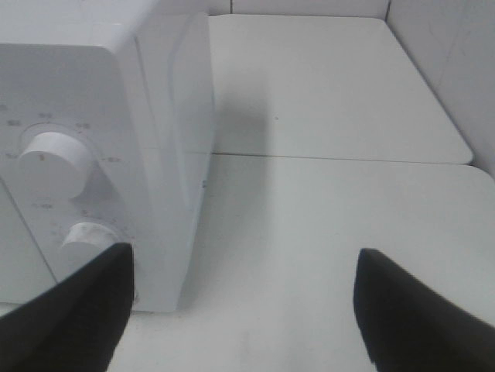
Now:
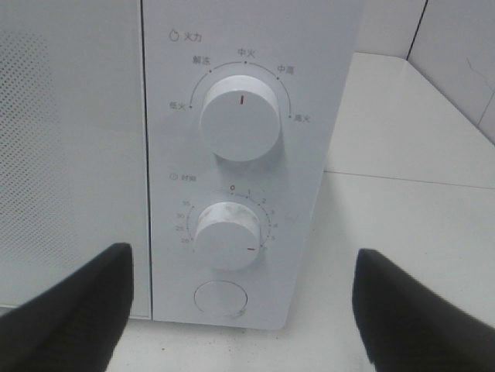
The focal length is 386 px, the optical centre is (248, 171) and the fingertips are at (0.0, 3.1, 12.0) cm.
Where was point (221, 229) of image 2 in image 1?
[75, 247]
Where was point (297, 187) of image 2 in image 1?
[135, 209]
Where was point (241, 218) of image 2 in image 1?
[92, 237]
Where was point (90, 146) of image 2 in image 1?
out of view
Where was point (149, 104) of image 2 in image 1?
out of view
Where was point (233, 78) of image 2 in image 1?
[42, 136]
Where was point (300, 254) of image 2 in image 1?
[163, 257]
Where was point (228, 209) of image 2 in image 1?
[83, 229]
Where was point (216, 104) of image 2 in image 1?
[24, 161]
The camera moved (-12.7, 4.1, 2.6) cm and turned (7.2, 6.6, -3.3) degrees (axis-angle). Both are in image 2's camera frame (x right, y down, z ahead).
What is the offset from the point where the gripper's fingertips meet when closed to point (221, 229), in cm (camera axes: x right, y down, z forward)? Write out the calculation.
In image 1: (75, 247)
Lens distortion: small
Without the rotation = (75, 247) rotated by (-7.2, -6.6, 3.3) degrees = (5, 293)
Shift in x = 5 - 221 = -216 px
Pixels from centre = 5 - 248 = -243 px
Depth = (focal length * move right - pixels from centre * move ahead) / shift = (386 * (-12.7) - (-243) * 2.6) / (-216) = (-4902.2 - (-631.8)) / (-216) = -4270.4 / (-216) = 19.8 cm
Right of the camera = (x - centre x) * depth / focal length = (221 - 248) * 19.8 / 386 = -1.4 cm
Down from the camera = (y - centre y) * depth / focal length = (229 - 171) * 19.8 / 386 = 3.0 cm
Offset = (right, down, depth) - fingertips = (-1.4, 3.0, 19.8) - (0.0, 3.1, 12.0) = (-1.4, -0.1, 7.8) cm
Would the fingertips close on that exact spot? no
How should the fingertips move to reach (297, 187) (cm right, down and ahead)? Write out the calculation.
In image 1: (135, 209)
Lens distortion: small
Without the rotation = (135, 209) rotated by (-7.2, -6.6, 3.3) degrees = (78, 253)
Shift in x = 78 - 297 = -219 px
Pixels from centre = 78 - 248 = -170 px
Depth = (focal length * move right - pixels from centre * move ahead) / shift = (386 * (-12.7) - (-170) * 2.6) / (-219) = (-4902.2 - (-442)) / (-219) = -4460.2 / (-219) = 20.4 cm
Right of the camera = (x - centre x) * depth / focal length = (297 - 248) * 20.4 / 386 = 2.6 cm
Down from the camera = (y - centre y) * depth / focal length = (187 - 171) * 20.4 / 386 = 0.8 cm
Offset = (right, down, depth) - fingertips = (2.6, 0.8, 20.4) - (0.0, 3.1, 12.0) = (2.6, -2.3, 8.4) cm
Would the fingertips close on that exact spot? no
